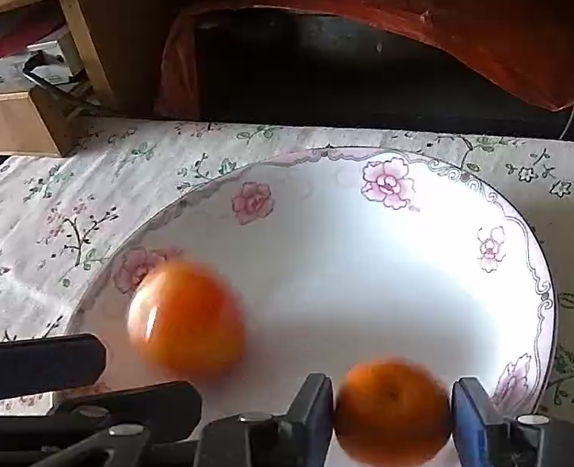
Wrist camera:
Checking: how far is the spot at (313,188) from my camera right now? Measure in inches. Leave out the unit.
10.4
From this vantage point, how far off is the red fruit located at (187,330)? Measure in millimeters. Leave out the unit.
201
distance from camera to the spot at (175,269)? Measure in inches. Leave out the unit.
8.2
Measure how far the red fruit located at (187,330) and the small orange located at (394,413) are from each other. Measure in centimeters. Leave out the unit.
9.3
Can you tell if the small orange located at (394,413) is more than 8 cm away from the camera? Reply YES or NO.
YES
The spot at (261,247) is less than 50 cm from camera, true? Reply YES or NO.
YES
